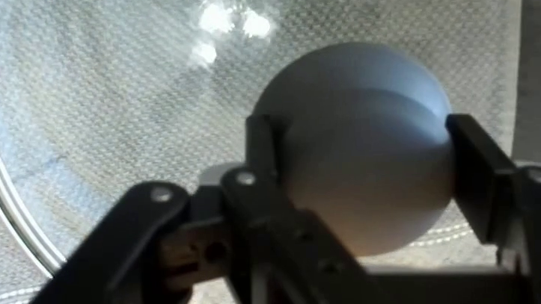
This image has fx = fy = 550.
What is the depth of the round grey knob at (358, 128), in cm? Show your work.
True size: about 6.0 cm
Opposite edges: (329, 46), (400, 247)
Size in pixels = sqrt((400 - 329)^2 + (247 - 46)^2) = 213 px
Depth = focal length * true size / size in pixels = 550 * 6.0 / 213 = 15.5 cm
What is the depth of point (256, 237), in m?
0.100
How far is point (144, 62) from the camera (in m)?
0.288
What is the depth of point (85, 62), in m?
0.288
